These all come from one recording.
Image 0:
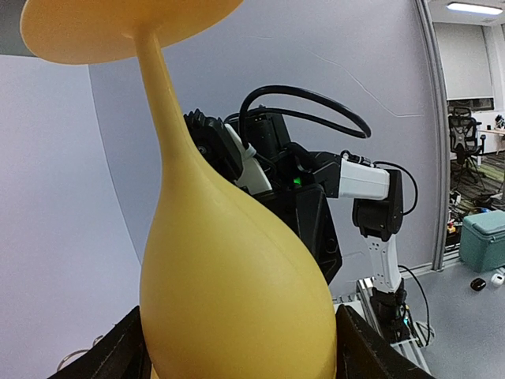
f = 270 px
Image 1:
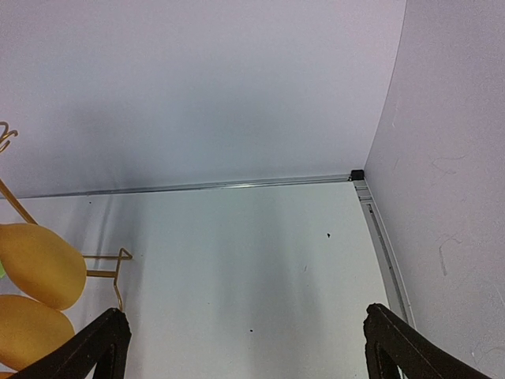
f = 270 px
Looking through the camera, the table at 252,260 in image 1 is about 46 cm away.
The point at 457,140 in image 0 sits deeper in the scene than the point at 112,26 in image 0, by 325 cm.
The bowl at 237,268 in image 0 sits 6 cm from the camera.
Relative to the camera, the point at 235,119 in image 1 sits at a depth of 49 cm.
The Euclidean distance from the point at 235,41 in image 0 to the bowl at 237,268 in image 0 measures 73 cm.
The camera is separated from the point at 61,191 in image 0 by 59 cm.
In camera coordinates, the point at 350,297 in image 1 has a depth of 40 cm.
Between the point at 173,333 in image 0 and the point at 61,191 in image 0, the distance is 70 cm.
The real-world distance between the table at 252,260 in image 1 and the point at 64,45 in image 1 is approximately 51 cm.
